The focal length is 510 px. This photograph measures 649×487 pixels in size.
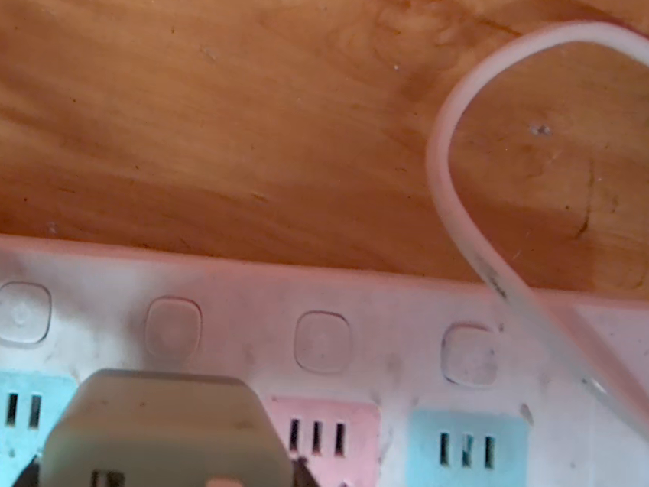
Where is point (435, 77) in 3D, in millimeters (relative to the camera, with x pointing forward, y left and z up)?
(199, -36, 56)

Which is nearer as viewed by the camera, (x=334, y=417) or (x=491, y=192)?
(x=334, y=417)

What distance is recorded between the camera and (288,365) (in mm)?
152

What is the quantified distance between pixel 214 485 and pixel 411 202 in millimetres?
135

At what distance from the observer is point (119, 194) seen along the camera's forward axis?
162 mm

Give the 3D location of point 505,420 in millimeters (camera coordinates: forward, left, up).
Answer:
(172, -46, -45)

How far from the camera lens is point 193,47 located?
169 mm

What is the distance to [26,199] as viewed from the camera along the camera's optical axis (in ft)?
0.49

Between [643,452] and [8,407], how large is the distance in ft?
0.59

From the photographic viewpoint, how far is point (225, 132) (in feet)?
0.57

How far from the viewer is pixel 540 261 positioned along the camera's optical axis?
0.694 feet

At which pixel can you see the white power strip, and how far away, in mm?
[320,308], 155 mm

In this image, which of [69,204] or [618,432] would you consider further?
[618,432]

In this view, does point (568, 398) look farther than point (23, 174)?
Yes

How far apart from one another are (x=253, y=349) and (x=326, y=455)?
1.32 inches

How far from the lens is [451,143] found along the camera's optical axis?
201 mm

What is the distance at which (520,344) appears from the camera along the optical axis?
6.85 inches

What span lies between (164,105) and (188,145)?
0.02 m
